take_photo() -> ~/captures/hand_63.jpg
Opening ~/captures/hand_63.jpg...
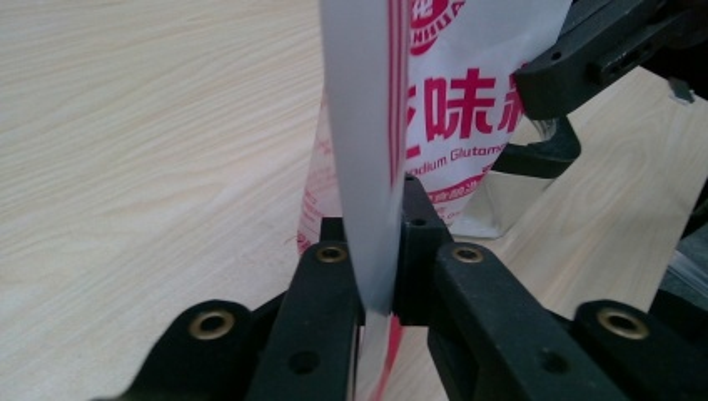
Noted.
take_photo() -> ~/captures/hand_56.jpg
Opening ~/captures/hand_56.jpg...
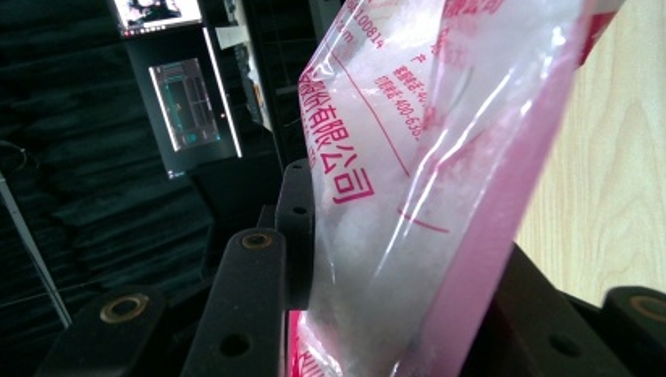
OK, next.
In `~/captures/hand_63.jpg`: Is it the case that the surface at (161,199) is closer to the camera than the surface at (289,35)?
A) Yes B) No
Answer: A) Yes
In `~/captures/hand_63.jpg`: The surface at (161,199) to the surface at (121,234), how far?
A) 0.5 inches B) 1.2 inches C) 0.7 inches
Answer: B) 1.2 inches
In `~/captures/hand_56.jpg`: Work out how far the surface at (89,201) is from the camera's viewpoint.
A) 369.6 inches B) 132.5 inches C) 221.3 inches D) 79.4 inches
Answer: D) 79.4 inches
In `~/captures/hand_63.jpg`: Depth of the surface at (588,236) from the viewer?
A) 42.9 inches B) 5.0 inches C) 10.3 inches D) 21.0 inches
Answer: C) 10.3 inches
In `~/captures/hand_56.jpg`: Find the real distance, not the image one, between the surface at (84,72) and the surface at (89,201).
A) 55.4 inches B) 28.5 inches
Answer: B) 28.5 inches
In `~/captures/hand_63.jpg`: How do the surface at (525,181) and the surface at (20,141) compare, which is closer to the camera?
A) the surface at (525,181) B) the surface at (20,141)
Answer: A) the surface at (525,181)
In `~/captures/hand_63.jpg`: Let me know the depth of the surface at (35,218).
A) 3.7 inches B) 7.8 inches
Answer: B) 7.8 inches
